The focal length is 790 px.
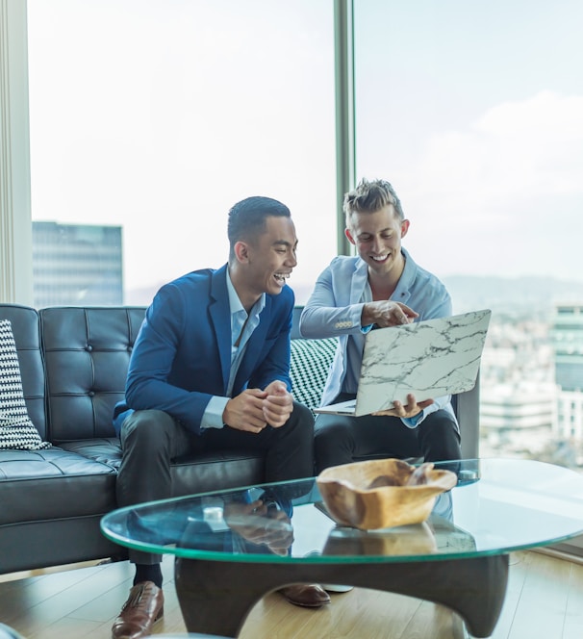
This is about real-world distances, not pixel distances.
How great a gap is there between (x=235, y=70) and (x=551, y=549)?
2.40m

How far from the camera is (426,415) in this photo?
2330 mm

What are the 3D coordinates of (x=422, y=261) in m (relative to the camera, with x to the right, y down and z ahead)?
(0.54, -0.24, 3.25)

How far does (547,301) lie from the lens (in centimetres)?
274

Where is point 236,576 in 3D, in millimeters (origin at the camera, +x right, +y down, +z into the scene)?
(-102, 474, 1451)

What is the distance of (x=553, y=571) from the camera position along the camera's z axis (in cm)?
246

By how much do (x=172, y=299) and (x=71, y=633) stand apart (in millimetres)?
911

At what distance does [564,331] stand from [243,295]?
1140 mm

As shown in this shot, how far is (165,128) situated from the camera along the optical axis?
340 cm

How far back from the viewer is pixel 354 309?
2379mm

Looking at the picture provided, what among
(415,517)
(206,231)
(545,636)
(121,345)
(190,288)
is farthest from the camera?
(206,231)

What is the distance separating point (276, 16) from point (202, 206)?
98 centimetres

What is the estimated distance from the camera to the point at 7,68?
298 centimetres

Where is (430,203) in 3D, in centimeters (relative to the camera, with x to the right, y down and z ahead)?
(56, -47, 319)

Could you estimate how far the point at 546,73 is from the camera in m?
2.73

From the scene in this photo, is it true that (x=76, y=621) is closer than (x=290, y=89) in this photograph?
Yes

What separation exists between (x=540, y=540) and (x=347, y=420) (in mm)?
1058

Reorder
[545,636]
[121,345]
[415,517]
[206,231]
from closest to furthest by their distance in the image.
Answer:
[415,517]
[545,636]
[121,345]
[206,231]

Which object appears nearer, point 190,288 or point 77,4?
point 190,288

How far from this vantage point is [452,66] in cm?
311

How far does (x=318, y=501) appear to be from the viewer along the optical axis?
5.32ft

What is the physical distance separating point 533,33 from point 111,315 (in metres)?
1.79

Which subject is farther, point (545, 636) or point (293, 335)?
point (293, 335)
